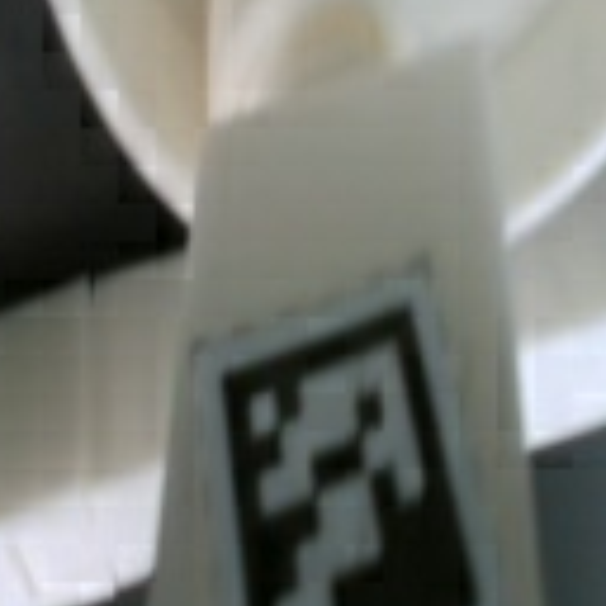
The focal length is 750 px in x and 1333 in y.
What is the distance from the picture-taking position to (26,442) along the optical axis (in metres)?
0.15

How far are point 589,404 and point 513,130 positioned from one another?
4.1 cm

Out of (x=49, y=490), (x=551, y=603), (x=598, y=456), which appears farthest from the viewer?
(x=551, y=603)

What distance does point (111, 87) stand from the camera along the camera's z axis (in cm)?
10.4

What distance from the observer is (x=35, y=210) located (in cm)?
15.1

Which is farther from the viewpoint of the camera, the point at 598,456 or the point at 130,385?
the point at 598,456

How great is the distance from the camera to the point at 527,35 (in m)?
0.13

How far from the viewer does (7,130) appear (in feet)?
0.47

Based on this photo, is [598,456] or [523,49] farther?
[598,456]

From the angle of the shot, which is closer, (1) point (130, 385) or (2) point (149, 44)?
(2) point (149, 44)

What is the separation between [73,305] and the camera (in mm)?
158

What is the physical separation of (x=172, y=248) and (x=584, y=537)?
15.3cm

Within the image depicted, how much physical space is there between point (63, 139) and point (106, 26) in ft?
0.15

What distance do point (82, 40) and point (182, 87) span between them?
22 mm

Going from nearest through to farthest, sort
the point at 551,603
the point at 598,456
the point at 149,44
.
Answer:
the point at 149,44 → the point at 598,456 → the point at 551,603

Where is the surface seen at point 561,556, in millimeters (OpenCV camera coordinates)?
(85, 47, 244)

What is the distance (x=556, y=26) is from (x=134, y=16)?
7.2 centimetres

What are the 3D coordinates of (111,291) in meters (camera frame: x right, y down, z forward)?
(-0.040, -0.001, 0.159)

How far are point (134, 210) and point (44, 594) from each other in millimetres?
47

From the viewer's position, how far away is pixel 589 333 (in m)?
0.14

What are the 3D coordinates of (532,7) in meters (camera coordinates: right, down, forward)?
(0.041, -0.030, 0.134)

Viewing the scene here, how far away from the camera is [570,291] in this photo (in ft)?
0.47

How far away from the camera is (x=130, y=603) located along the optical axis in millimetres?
219
